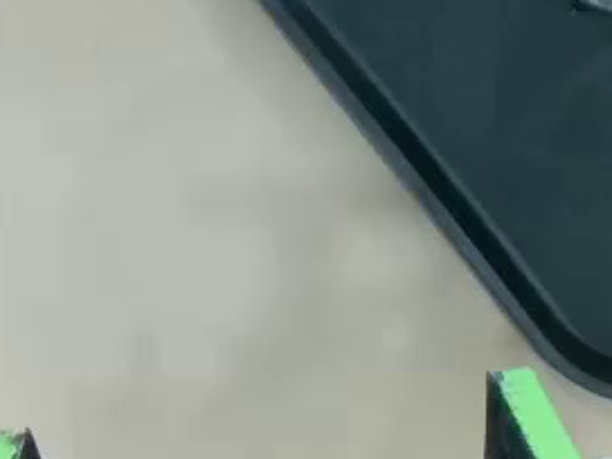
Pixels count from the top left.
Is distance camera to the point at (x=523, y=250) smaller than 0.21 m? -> no
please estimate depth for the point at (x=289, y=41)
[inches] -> 11.3 in
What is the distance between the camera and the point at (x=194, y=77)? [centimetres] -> 29.2 cm
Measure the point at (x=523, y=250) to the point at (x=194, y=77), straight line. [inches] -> 5.3 in
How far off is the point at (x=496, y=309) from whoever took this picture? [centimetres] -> 28.4 cm
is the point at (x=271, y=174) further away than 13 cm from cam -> yes
